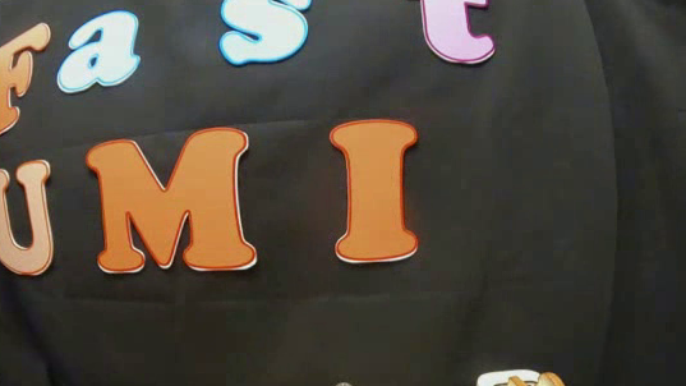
Depth of the surface at <148, 61> from the viewer in cm? -> ~81 cm
Depth of the surface at <631, 93> from the viewer in cm? -> ~77 cm
Depth of the surface at <368, 178> from the viewer in cm? -> ~82 cm
Depth of the surface at <114, 237> from the viewer in cm? -> ~79 cm
